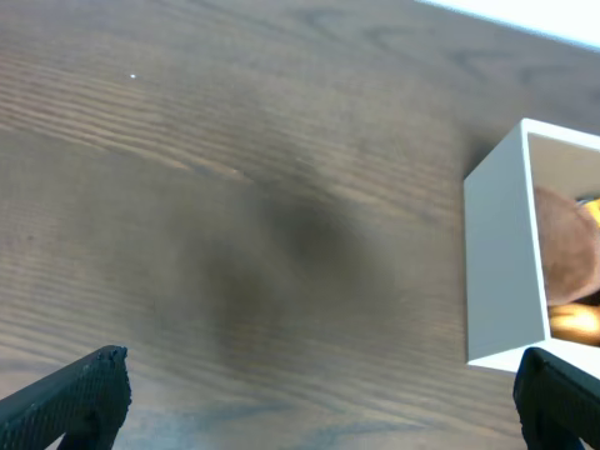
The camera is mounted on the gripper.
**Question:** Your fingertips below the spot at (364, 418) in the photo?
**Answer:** No.

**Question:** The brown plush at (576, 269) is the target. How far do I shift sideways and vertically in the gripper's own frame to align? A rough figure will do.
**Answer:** Move the gripper 20 cm right and 9 cm down.

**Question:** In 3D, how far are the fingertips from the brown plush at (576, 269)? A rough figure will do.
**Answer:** The gap is 29 cm.

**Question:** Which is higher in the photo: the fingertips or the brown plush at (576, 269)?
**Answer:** The brown plush at (576, 269) is higher in the photo.

